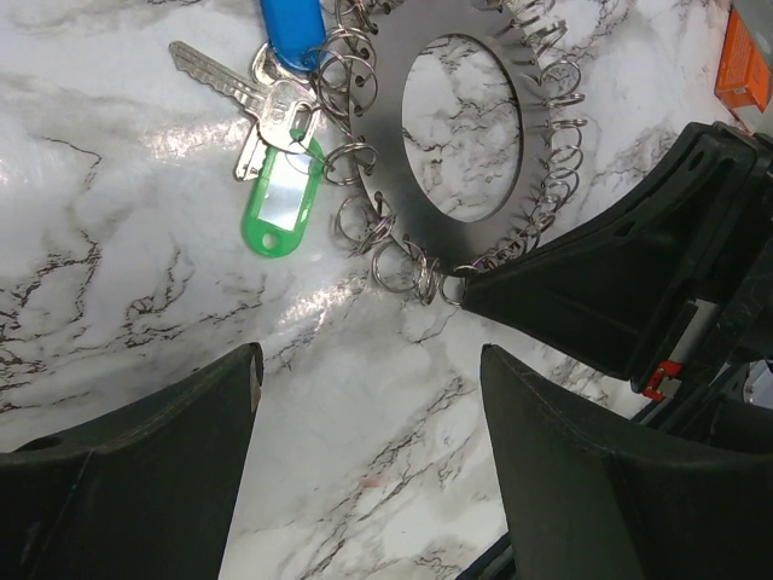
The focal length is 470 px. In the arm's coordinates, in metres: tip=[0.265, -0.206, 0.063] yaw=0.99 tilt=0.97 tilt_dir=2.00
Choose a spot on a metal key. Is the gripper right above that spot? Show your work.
Metal key: pixel (274, 103)
Spot straight below the gripper: (297, 332)
Offset right in the image ≈ -0.010 m
Offset up in the image ≈ 0.086 m
Image right, in the arm's axes = (cos(yaw), sin(yaw)) = (cos(0.99), sin(0.99)) = (0.549, 0.836)
Image up, in the arm's axes = (-sin(yaw), cos(yaw)) = (-0.836, 0.549)
Move = offset right * image right + offset up * image up = -0.010 * (0.549, 0.836) + 0.086 * (-0.836, 0.549) = (-0.077, 0.039) m
Target = tip + move = (0.265, -0.206) + (-0.077, 0.039) = (0.188, -0.167) m
Distance to move = sqrt((-0.077)^2 + 0.039^2) = 0.086 m
Lined up (within 0.02 m)? 0.086 >= 0.02, so no
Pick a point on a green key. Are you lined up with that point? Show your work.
Green key: pixel (278, 214)
Spot straight below the gripper: (297, 332)
Offset right in the image ≈ -0.009 m
Offset up in the image ≈ 0.046 m
Image right, in the arm's axes = (cos(yaw), sin(yaw)) = (cos(0.99), sin(0.99)) = (0.549, 0.836)
Image up, in the arm's axes = (-sin(yaw), cos(yaw)) = (-0.836, 0.549)
Move = offset right * image right + offset up * image up = -0.009 * (0.549, 0.836) + 0.046 * (-0.836, 0.549) = (-0.043, 0.018) m
Target = tip + move = (0.265, -0.206) + (-0.043, 0.018) = (0.222, -0.188) m
Distance to move = sqrt((-0.043)^2 + 0.018^2) = 0.047 m
Lined up (within 0.02 m)? 0.047 >= 0.02, so no
